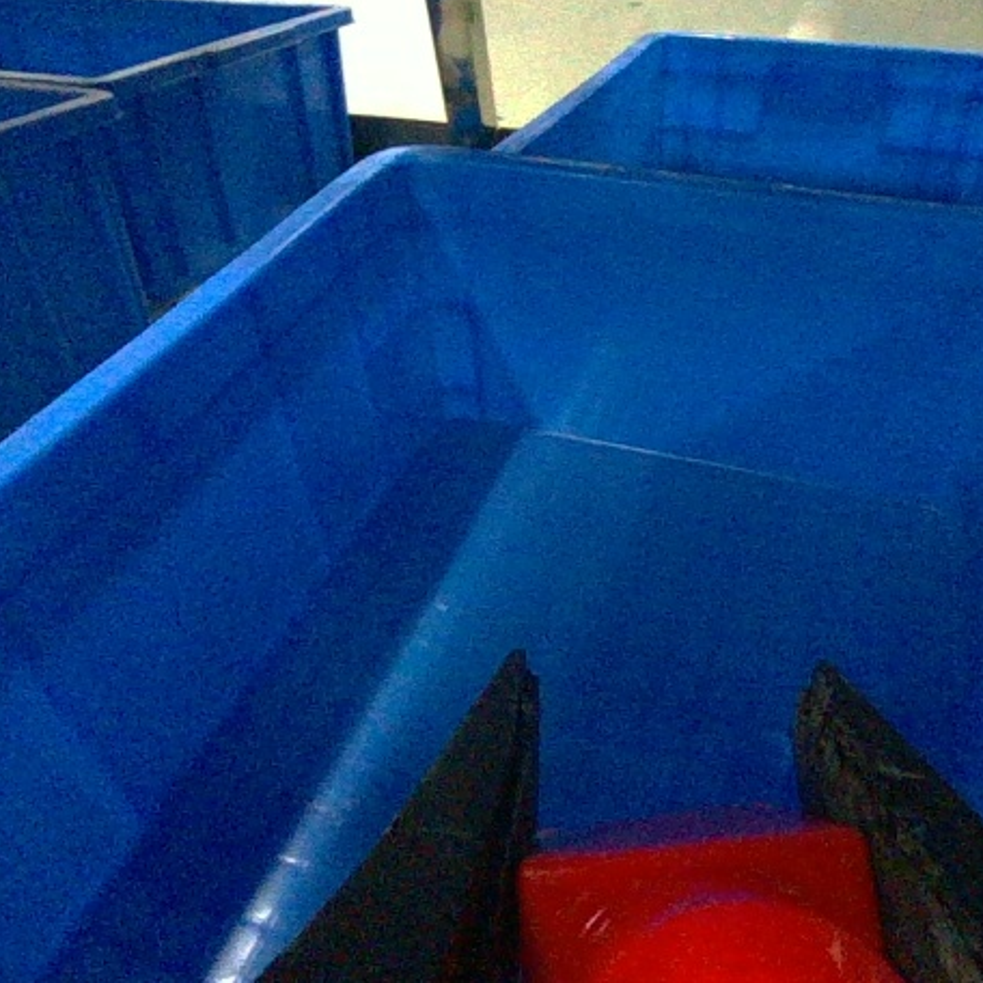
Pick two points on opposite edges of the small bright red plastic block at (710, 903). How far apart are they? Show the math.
Actual size ≈ 3.1 cm
Edges: (520, 903), (876, 903)
Size in pixels = 876 - 520 = 356 px
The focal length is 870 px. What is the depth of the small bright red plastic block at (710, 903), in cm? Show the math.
Distance = focal length × actual size / size in pixels = 870 × 3.1 / 356 = 7.6 cm
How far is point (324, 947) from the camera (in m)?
0.061
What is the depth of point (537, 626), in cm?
41.0
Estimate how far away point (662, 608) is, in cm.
41.6
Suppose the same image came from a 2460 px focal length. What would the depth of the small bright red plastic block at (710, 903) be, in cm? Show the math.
Distance = focal length × actual size / size in pixels = 2460 × 3.1 / 356 = 21.4 cm
